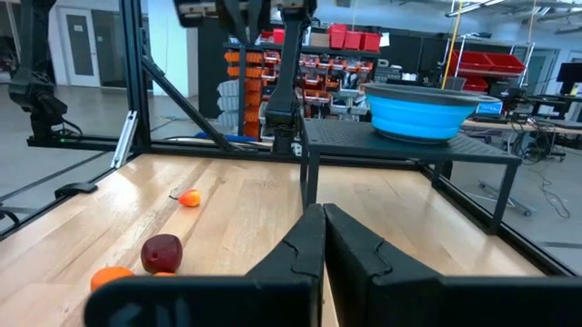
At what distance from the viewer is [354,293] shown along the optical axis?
0.067m

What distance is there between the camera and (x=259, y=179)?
68.7 centimetres

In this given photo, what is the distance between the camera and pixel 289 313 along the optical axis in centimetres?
3.6

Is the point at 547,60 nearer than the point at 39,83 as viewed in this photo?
No

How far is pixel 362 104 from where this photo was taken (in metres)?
2.516

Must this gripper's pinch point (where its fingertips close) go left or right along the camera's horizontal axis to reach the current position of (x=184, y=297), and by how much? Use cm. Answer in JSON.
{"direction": "left", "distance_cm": 2.4}

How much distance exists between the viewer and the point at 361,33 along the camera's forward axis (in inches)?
97.38

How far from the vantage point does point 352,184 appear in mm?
698

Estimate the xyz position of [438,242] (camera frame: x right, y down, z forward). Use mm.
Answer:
(237, 125, 478)

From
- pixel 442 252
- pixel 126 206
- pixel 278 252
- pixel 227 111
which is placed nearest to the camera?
pixel 278 252

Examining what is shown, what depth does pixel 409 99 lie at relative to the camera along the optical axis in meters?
0.465

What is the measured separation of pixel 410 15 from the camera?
15.356ft

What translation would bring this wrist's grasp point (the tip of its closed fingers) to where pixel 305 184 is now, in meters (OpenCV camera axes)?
(0.015, 0.022, 0.540)

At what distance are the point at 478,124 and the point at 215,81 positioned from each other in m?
3.209

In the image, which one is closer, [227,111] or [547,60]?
[227,111]

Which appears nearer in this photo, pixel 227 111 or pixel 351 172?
pixel 351 172

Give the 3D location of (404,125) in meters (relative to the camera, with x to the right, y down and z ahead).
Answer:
(0.188, -0.069, 0.498)

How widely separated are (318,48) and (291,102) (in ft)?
6.459

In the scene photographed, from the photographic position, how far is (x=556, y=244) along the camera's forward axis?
2.249 meters

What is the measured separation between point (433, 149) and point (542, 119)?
3.408 m

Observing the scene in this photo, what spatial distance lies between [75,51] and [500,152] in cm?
616.2

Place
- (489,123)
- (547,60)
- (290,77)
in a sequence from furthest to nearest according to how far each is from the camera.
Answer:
(547,60), (489,123), (290,77)

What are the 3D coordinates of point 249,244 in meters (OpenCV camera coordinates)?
(-0.065, 0.117, 0.438)

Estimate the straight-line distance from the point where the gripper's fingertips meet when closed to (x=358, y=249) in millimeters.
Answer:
40

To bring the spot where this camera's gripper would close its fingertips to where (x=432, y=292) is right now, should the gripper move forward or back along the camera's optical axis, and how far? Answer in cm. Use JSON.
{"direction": "back", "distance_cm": 7.3}

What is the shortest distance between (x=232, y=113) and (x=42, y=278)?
124.90 inches

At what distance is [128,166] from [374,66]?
2323 millimetres
